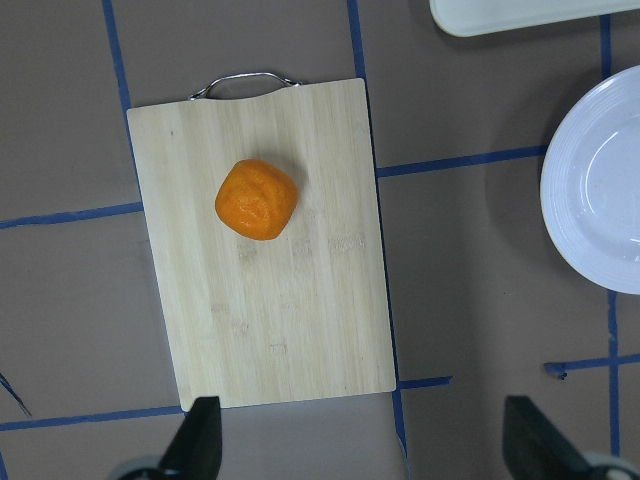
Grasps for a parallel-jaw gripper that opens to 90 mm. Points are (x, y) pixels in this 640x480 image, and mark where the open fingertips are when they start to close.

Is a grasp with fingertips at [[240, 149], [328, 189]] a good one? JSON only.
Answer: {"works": false, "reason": "slips"}

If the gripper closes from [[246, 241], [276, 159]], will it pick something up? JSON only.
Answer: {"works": true}

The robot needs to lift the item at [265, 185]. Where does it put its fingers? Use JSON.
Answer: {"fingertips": [[217, 176], [300, 223]]}

